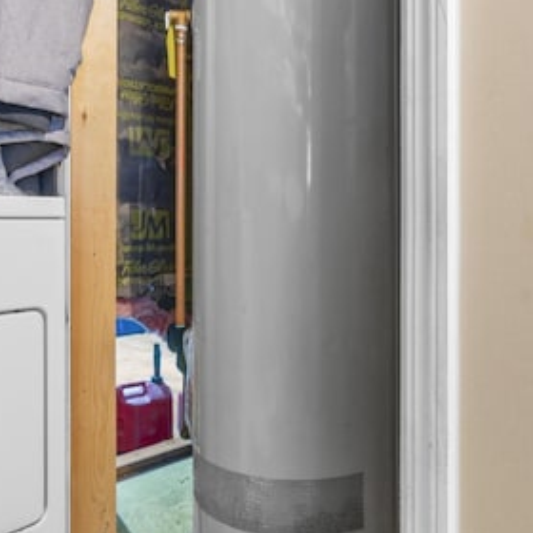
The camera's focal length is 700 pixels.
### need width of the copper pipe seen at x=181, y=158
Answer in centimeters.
1.9 cm

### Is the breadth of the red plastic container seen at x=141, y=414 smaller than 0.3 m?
yes

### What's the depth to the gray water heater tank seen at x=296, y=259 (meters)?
1.367 m

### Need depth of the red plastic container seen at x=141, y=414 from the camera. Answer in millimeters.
2056 mm

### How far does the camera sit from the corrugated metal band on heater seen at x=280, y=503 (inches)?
53.7 in

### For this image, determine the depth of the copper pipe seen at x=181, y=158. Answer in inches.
72.1 in

